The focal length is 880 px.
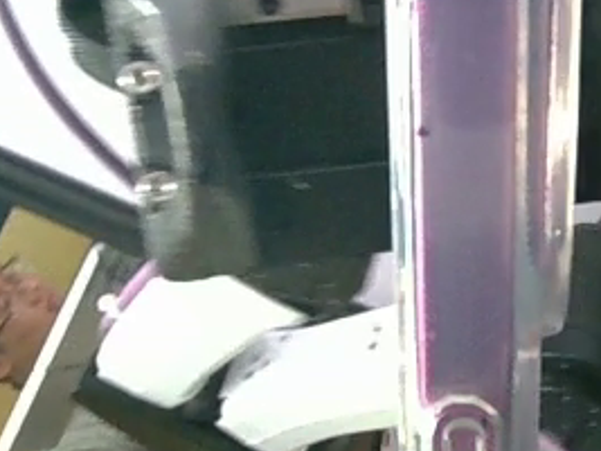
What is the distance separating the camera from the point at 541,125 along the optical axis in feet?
0.209

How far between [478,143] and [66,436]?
4.851 ft

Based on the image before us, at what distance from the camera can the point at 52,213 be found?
758mm

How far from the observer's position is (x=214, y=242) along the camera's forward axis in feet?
0.575

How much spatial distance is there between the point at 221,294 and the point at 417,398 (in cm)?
35.7

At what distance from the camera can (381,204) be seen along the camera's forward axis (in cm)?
19.1

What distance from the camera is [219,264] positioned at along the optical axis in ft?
0.587

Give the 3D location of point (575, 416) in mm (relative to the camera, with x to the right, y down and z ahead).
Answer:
(115, 80, 355)

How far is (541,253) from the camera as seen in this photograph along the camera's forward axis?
66mm

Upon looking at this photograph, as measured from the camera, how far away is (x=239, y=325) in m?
0.441

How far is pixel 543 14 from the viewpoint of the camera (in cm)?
6.2

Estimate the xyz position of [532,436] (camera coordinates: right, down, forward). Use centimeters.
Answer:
(1.9, 1.7, 6.9)

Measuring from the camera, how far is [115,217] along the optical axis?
75.6cm

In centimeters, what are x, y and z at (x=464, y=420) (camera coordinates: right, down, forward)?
(1.3, 1.5, 6.9)
